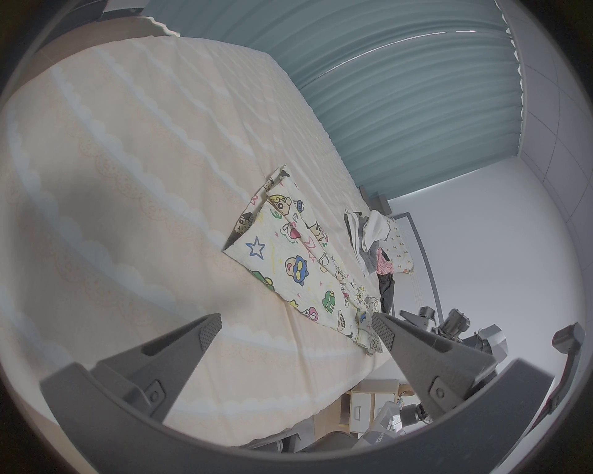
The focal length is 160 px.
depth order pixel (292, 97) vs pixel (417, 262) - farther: Pixel (417, 262).
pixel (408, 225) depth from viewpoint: 161.6 centimetres.
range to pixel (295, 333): 20.5 centimetres.
